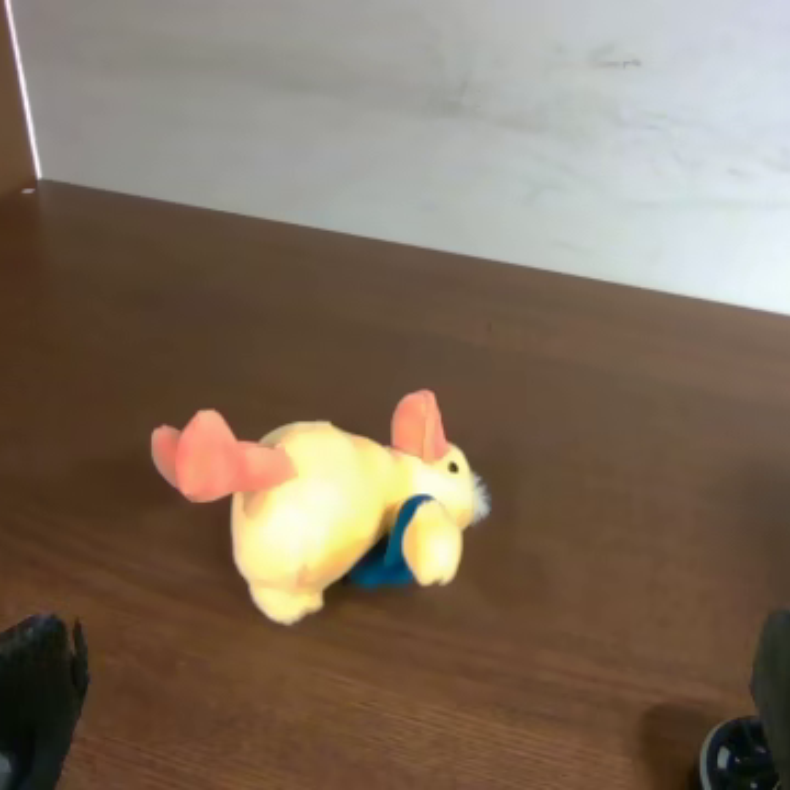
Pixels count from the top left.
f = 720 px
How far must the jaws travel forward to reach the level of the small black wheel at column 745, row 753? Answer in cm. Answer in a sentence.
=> Along the gripper's pointing direction, the small black wheel at column 745, row 753 lies ahead of the fingertips by 9.0 centimetres.
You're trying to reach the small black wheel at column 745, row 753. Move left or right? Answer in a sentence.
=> With respect to the fingers, the small black wheel at column 745, row 753 is located on the right.
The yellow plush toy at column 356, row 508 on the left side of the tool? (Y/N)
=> Y.
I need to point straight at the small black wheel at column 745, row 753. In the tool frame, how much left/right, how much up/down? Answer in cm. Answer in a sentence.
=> In gripper coordinates, pointing the fingers straight at the small black wheel at column 745, row 753 calls for a shift of 10.8 centimetres right and 14.1 centimetres down.
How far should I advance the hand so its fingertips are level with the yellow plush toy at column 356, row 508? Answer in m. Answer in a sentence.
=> Along the gripper's pointing direction, the yellow plush toy at column 356, row 508 lies ahead of the fingertips by 0.161 metres.
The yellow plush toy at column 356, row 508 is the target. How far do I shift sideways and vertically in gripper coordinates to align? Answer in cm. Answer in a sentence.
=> Aligning the claw with the yellow plush toy at column 356, row 508 in the tool frame takes 2.7 centimetres left and 9.0 centimetres down.
